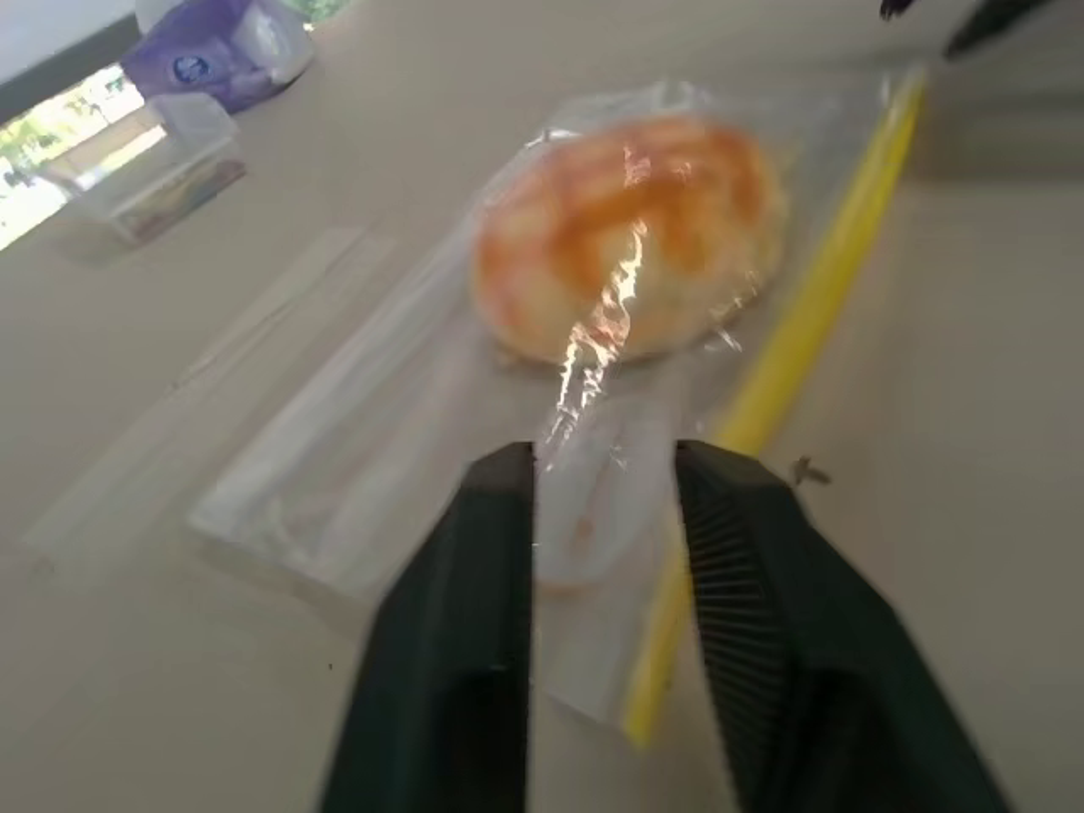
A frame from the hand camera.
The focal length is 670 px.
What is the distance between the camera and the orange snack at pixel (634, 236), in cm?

16.6

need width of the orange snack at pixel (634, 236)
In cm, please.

8.8

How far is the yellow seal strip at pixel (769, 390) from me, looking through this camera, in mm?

140

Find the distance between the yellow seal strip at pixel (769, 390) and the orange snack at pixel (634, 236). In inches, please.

2.1

